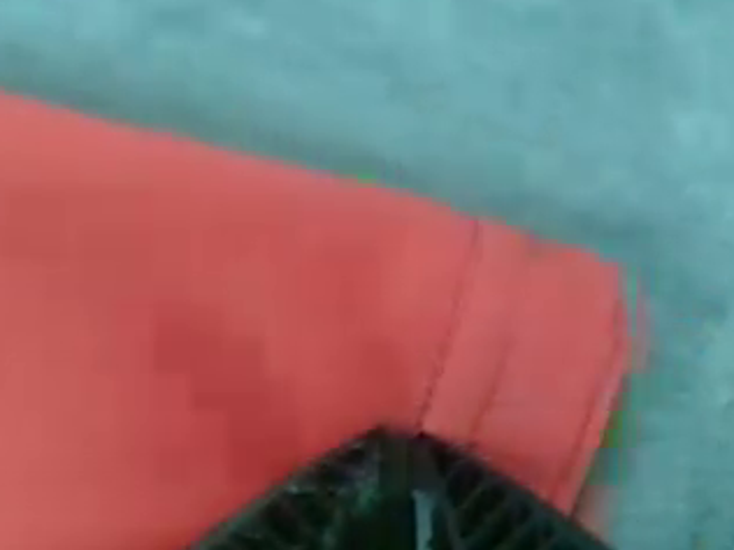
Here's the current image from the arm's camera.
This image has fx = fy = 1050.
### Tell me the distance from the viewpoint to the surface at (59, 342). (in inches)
4.8 inches.

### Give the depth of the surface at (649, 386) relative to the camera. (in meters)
0.135 meters.

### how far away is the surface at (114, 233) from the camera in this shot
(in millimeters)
123 millimeters.

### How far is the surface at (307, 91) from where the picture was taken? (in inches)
5.2 inches.

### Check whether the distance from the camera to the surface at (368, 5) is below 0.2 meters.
Yes.

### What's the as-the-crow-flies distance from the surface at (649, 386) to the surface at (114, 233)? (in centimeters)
6.9 centimeters.

